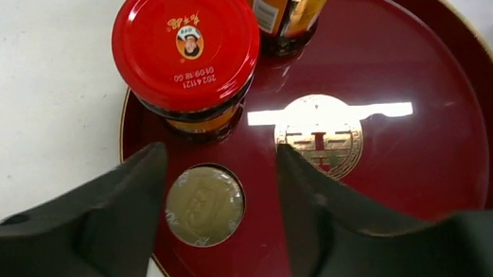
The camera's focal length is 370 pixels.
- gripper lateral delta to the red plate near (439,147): right 7 inches
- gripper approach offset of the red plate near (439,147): 3 inches
